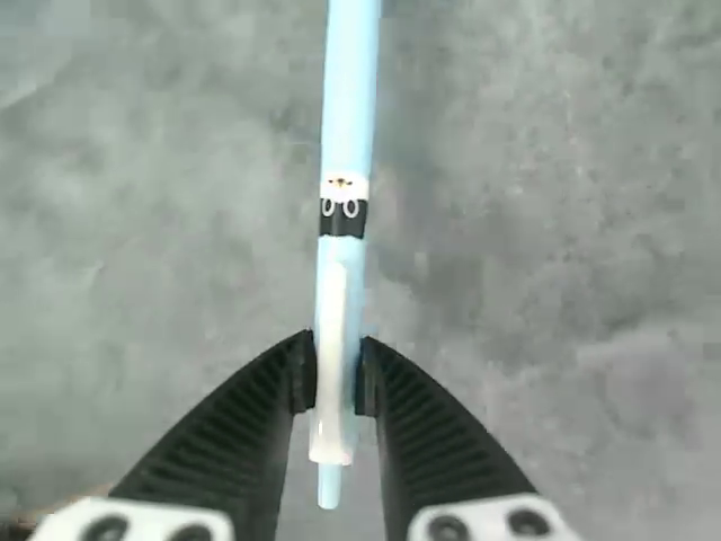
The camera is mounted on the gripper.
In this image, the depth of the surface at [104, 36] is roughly 13.1 cm.
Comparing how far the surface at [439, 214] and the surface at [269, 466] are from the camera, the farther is the surface at [439, 214].
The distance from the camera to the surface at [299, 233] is 15.5 cm.
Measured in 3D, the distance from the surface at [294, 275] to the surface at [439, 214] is 4.9 cm.
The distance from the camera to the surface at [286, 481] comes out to 19.1 cm.
